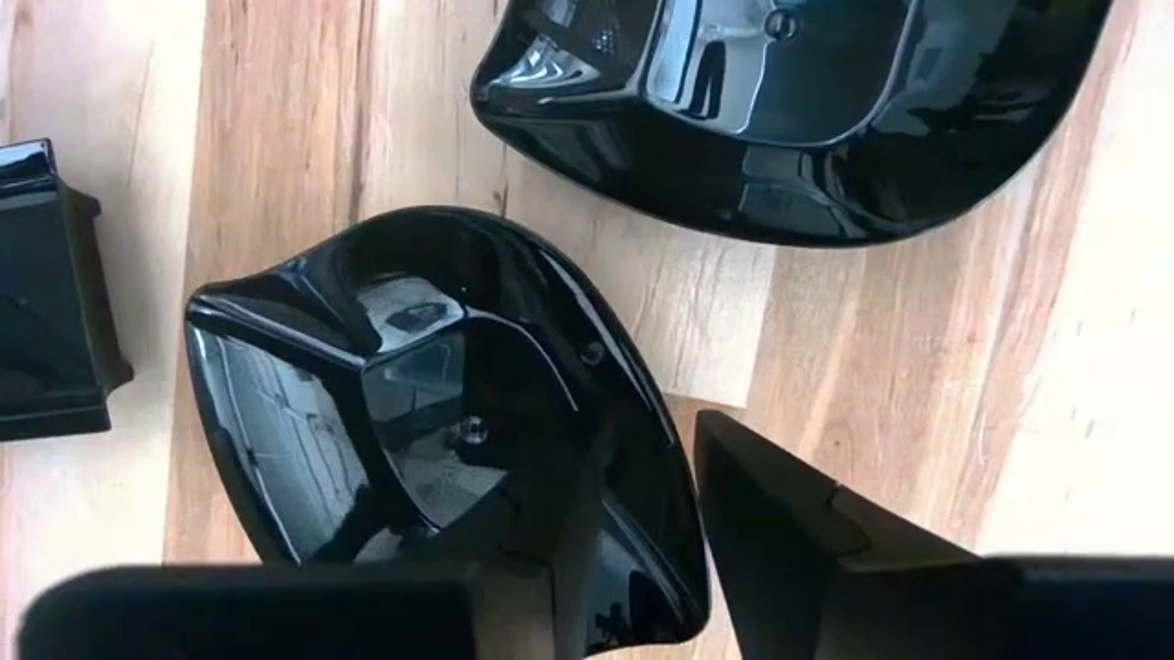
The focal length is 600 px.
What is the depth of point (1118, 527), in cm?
12.1
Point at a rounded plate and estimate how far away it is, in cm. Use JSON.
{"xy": [422, 404], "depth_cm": 10.5}
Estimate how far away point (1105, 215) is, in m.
0.115
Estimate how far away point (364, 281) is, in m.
0.104
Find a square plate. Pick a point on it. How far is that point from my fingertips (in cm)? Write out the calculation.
Where the fingertips would meet: pixel (655, 432), depth ≈ 10.9 cm
Square plate: pixel (44, 292), depth ≈ 12.8 cm
Ahead = object depth - fingertip depth = 12.8 - 10.9 = 1.9 cm
Right of the fingertips ≈ -13.1 cm
Down from the fingertips ≈ -2.7 cm
Straight-line distance = √(ahead² + right² + down²) = √(1.9² + (-13.1)² + (-2.7)²) = 13.5 cm
